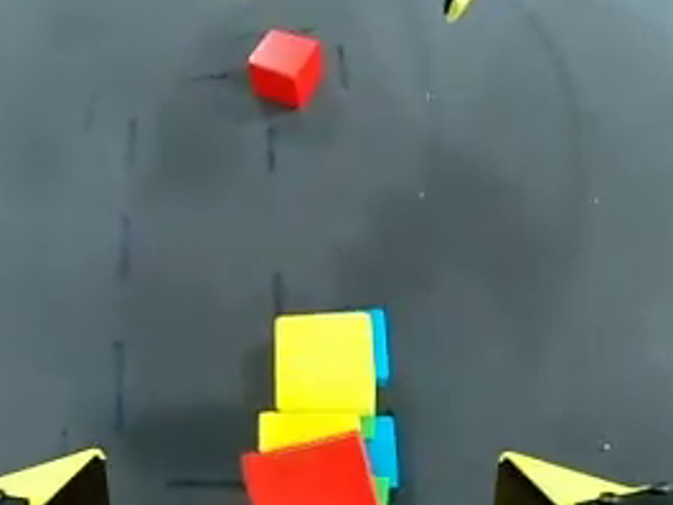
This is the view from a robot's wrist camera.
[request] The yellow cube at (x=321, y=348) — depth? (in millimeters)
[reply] About 166 mm.
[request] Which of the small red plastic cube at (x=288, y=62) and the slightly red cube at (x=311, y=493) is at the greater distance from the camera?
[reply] The small red plastic cube, it's more distant.
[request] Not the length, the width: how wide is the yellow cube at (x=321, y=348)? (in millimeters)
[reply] roughly 30 mm
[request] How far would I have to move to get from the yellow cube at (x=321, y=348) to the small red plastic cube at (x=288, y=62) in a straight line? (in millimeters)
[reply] 180 mm
